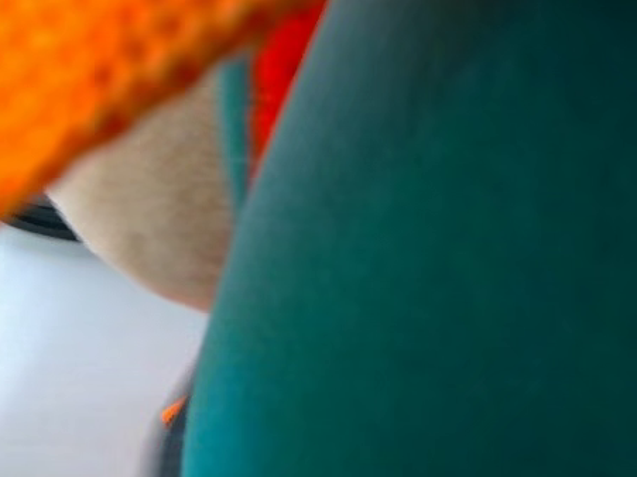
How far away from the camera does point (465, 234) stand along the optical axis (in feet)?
0.206

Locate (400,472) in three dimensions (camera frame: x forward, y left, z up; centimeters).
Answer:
(6.7, -1.0, -2.8)

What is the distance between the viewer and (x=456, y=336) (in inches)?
2.51

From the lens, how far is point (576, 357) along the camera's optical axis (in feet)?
0.194

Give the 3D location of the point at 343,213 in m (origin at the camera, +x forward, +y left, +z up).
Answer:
(0.071, -0.003, 0.003)

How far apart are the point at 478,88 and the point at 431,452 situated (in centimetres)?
4.2

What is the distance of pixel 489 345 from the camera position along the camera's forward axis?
0.205ft

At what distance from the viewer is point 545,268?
60 mm

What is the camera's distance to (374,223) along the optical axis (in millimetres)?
68

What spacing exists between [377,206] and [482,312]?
0.017 m

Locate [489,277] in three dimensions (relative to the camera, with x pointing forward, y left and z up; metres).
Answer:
(0.062, -0.018, -0.004)

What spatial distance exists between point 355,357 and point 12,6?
0.179 ft

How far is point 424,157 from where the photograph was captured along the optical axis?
6.6cm

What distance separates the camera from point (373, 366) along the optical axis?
0.067 m

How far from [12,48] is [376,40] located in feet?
0.134

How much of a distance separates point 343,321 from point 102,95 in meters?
0.039

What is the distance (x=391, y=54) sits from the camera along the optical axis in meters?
0.067

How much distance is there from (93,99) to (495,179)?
0.148 ft
